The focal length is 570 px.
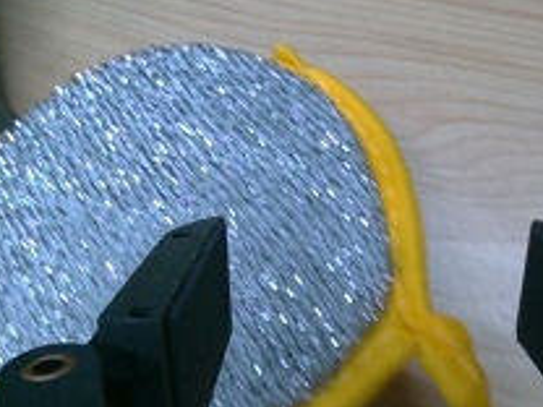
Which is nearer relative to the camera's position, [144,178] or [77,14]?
[144,178]

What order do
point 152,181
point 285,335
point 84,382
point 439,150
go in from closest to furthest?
point 84,382 < point 285,335 < point 152,181 < point 439,150

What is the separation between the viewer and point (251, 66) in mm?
152

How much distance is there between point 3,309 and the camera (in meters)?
0.132

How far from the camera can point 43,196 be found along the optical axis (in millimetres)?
142

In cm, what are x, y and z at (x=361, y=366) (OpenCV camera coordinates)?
(2.0, 3.5, 12.0)

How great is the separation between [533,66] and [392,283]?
0.092m

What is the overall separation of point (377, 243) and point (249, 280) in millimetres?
30

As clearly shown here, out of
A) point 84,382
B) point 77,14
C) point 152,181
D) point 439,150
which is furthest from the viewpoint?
point 77,14

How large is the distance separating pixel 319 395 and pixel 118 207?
0.064m

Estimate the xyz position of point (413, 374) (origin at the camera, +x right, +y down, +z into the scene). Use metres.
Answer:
(0.037, 0.044, 0.141)

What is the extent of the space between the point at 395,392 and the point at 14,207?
0.104 metres

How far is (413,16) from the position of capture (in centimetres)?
18.6

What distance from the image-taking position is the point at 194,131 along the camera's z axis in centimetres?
14.5

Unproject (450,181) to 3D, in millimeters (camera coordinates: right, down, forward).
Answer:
(52, -6, 161)

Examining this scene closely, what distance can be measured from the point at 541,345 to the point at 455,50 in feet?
0.374

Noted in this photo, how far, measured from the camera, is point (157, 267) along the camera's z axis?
0.275 ft

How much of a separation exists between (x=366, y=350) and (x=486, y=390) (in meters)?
0.026

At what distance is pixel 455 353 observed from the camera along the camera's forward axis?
0.369 ft

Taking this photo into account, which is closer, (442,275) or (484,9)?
(442,275)

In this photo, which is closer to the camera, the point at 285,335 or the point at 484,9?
the point at 285,335

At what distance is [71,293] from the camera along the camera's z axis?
5.17 inches

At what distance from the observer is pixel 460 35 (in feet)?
0.592
